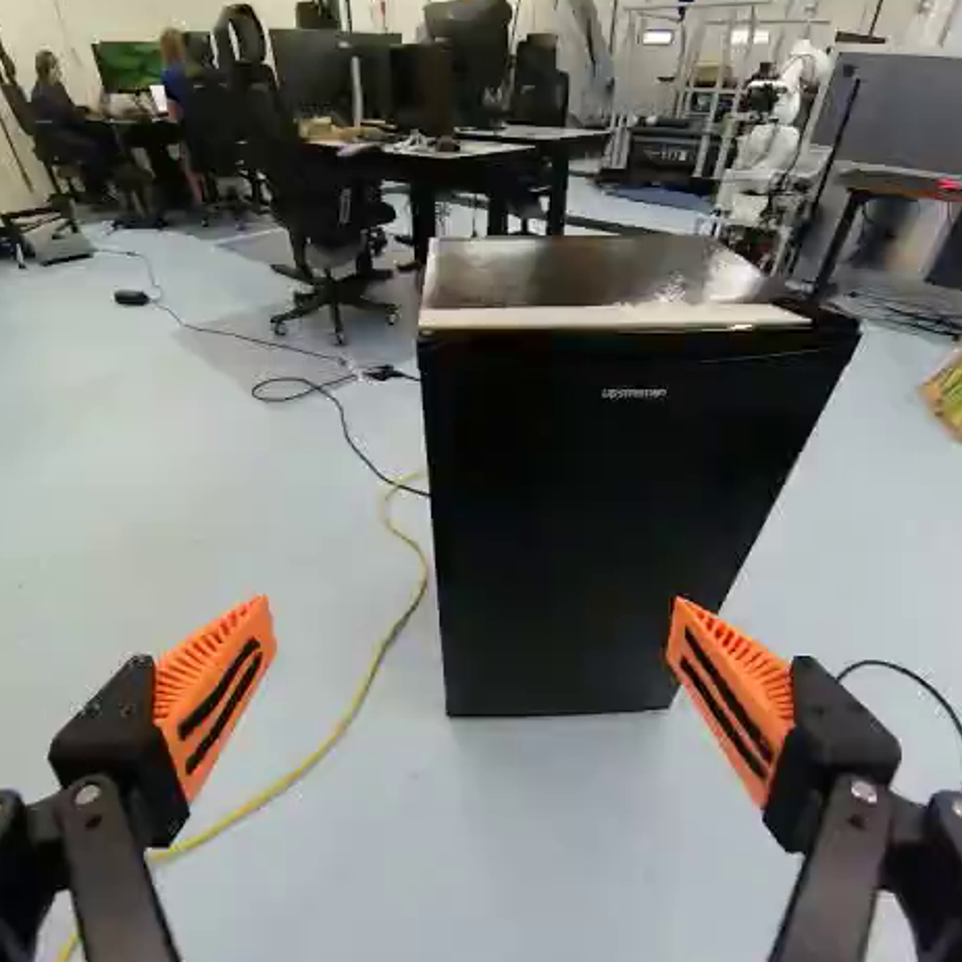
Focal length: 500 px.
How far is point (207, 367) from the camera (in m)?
2.231
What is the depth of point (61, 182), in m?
4.873
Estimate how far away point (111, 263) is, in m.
3.659
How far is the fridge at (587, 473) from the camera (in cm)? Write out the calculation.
True span: about 44.6 cm
Opposite edges: (431, 478), (793, 468)
Span in pixels = sqrt((793 - 431)^2 + (478 - 468)^2) = 362 px
Distance = focal length * true span / span in pixels = 500 * 44.6 / 362 = 61.6 cm
